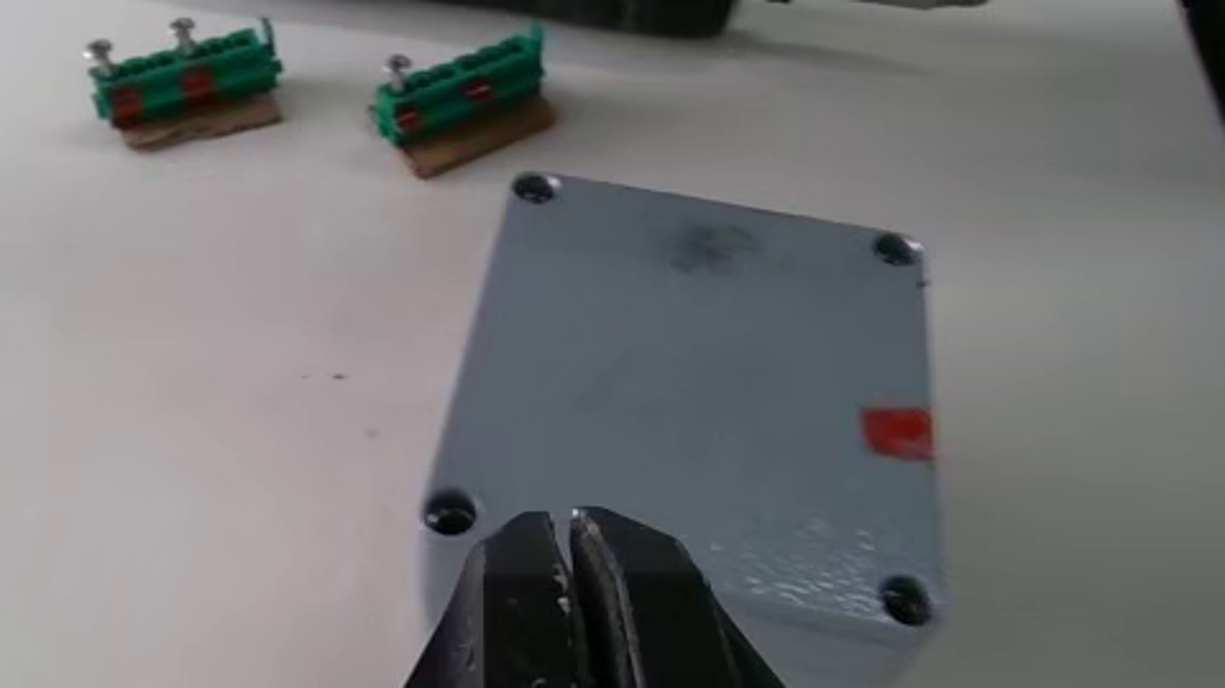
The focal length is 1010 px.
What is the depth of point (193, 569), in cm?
19.6
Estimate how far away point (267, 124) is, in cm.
26.7
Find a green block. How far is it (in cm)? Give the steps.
Pixel: (502, 72)
Edge pixels: (377, 121), (540, 58)
Size in the image = √((540 - 377)² + (121 - 58)²) = 175 px
Actual size ≈ 4.6 cm
Distance from the camera = focal length × actual size / size in the image = 1010 × 4.6 / 175 = 26.5 cm
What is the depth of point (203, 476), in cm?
20.7
